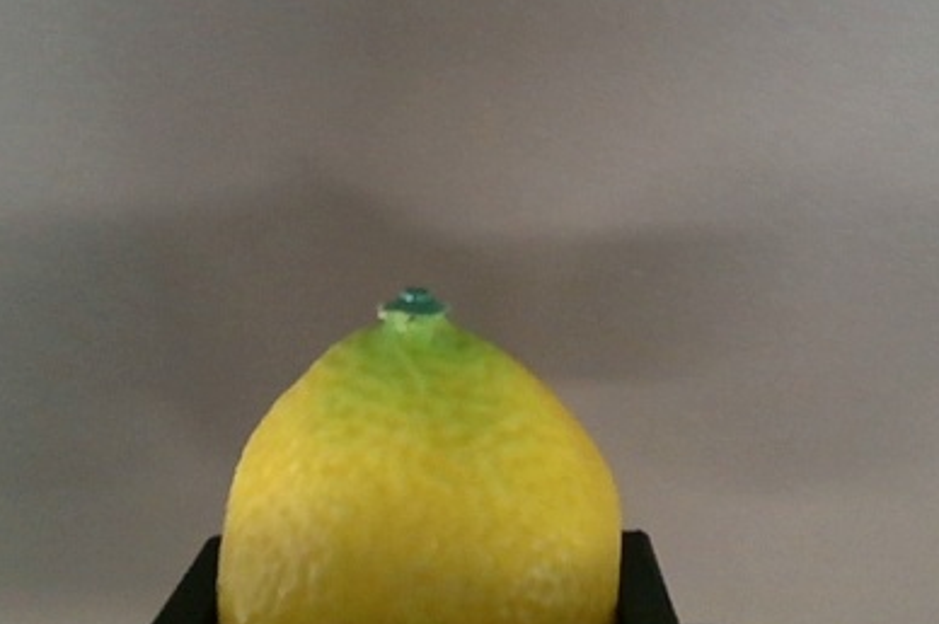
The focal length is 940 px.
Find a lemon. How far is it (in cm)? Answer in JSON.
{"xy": [417, 593], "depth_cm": 11.2}
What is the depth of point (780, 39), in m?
0.182
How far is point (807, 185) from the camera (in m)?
0.196
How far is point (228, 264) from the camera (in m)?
0.217
